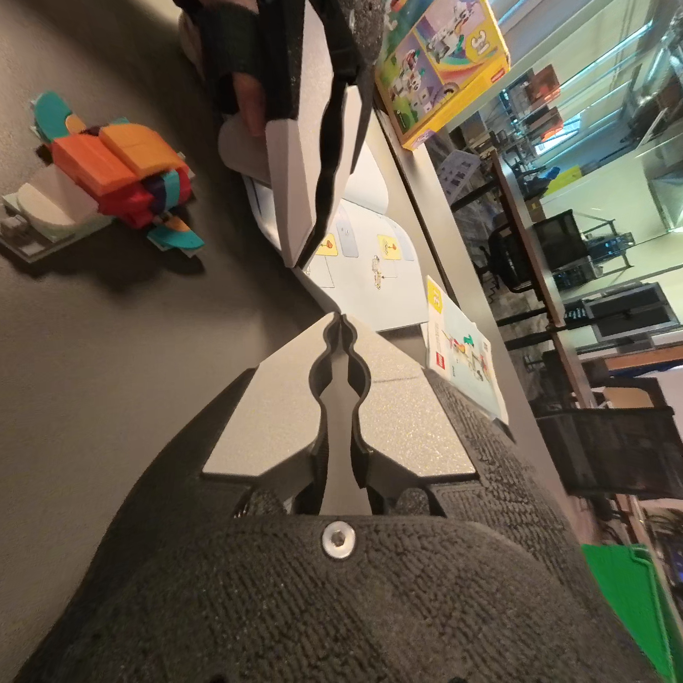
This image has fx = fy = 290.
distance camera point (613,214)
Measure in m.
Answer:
About 4.88 metres.
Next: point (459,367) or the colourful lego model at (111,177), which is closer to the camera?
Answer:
The colourful lego model at (111,177).
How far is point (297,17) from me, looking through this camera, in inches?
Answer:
About 4 inches.
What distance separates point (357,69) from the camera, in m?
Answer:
About 0.15 metres.
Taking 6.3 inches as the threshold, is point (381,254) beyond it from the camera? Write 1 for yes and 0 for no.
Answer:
1
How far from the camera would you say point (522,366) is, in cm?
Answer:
About 381 centimetres.
